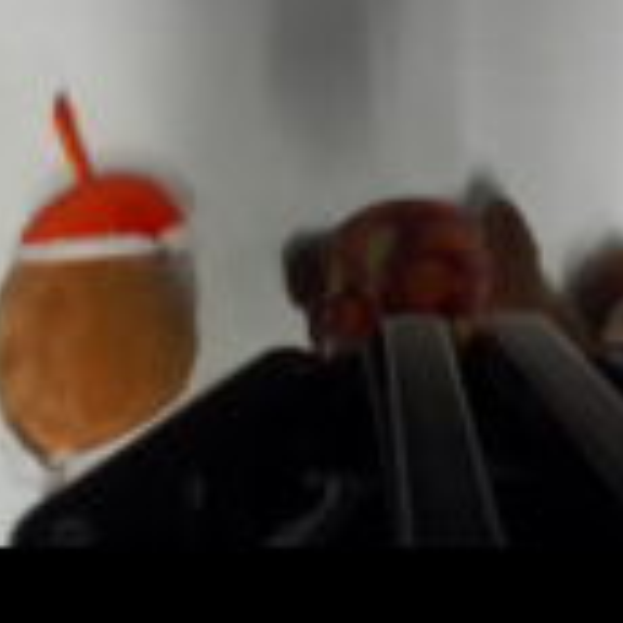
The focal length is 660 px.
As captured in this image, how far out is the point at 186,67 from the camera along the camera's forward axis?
1.034ft

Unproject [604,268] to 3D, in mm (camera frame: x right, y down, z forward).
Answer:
(154, -24, 352)

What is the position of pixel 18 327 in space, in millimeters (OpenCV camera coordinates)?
(-127, 7, 283)

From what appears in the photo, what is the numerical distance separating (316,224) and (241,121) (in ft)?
0.221

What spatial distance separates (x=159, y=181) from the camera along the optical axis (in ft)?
1.090

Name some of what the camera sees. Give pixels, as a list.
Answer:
- ball (403, 268)

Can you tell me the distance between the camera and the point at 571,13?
32.2cm

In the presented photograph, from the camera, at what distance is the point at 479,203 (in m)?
0.349

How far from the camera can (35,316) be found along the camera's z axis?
0.281m

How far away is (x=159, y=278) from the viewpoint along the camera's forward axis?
0.303 m

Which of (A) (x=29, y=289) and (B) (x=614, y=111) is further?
(B) (x=614, y=111)

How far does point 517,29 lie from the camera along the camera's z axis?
1.057ft

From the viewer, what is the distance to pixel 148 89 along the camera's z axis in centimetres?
31.7

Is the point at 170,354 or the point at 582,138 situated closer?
the point at 170,354

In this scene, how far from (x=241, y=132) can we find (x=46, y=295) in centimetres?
12.5

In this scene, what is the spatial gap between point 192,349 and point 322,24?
0.572 ft

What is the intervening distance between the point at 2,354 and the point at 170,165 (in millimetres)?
121

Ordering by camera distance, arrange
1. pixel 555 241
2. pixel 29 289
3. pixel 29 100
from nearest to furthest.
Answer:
pixel 29 289, pixel 29 100, pixel 555 241
